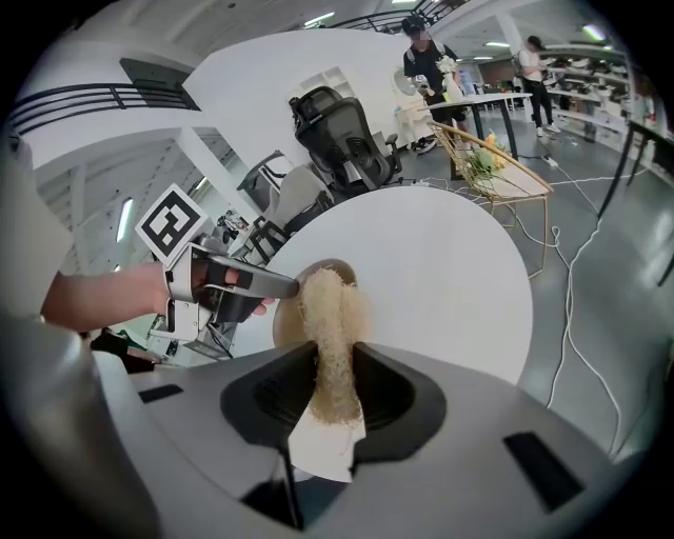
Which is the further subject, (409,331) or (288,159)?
(288,159)

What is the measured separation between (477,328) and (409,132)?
346.8 centimetres

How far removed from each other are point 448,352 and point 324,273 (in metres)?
0.13

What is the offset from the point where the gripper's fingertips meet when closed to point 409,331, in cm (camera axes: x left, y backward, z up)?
(-7.9, -3.9, -1.4)

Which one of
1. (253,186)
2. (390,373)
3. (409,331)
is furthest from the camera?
(253,186)

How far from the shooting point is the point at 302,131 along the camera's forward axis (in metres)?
0.85

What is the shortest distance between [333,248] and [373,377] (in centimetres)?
24.6

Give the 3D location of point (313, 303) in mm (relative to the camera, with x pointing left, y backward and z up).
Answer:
(17, -104, -26)

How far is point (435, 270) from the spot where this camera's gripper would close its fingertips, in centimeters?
14.4

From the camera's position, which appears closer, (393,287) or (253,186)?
(393,287)

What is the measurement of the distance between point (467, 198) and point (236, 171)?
4.88 m

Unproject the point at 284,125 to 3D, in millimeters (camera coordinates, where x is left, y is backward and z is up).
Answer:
(906, -2092, 2358)

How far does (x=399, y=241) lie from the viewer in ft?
0.74

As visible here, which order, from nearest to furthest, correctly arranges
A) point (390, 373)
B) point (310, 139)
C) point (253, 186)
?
1. point (390, 373)
2. point (310, 139)
3. point (253, 186)

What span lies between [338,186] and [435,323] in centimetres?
130.8

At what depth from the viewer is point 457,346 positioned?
0.368 ft

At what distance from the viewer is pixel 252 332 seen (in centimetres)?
26.9

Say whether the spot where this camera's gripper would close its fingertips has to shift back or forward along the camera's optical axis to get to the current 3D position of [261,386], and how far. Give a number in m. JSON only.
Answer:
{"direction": "back", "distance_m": 0.054}

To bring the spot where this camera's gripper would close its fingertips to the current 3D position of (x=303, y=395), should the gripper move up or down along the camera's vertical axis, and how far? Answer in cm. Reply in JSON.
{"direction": "down", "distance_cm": 3.0}

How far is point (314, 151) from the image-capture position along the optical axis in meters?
1.02

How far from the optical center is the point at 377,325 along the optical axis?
16.7 centimetres

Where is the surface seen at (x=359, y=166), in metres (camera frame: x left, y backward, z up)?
(-0.149, -1.006, 0.691)

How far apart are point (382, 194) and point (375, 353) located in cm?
33.3

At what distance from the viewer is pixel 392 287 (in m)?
0.19

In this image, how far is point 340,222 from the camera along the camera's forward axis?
13.81 inches

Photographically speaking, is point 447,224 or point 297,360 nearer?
point 297,360

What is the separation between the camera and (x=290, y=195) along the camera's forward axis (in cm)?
101.4
